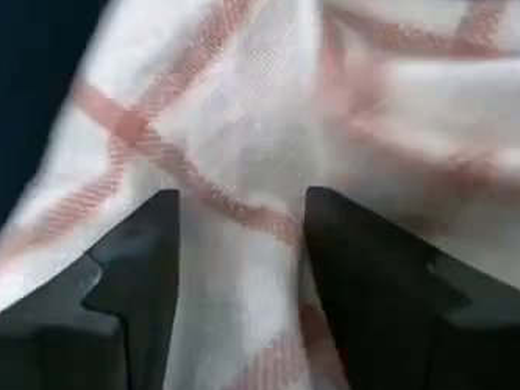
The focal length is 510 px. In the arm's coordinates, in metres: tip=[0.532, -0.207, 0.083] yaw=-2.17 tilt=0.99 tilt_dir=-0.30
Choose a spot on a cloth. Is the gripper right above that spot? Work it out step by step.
Cloth: pixel (289, 74)
Going straight down, the gripper lands at: (244, 215)
Gap right in the image: about 0.015 m
Gap up in the image: about 0.028 m
Image right, in the arm's axes = (cos(yaw), sin(yaw)) = (cos(-2.17), sin(-2.17)) = (-0.564, -0.826)
Image up, in the arm's axes = (-sin(yaw), cos(yaw)) = (0.826, -0.564)
Move = gap right * image right + gap up * image up = 0.015 * (-0.564, -0.826) + 0.028 * (0.826, -0.564) = (0.015, -0.028) m
Target = tip + move = (0.532, -0.207) + (0.015, -0.028) = (0.547, -0.235) m
Distance to move = sqrt(0.015^2 + (-0.028)^2) = 0.032 m
Lined up (within 0.02 m)? 0.032 >= 0.02, so no
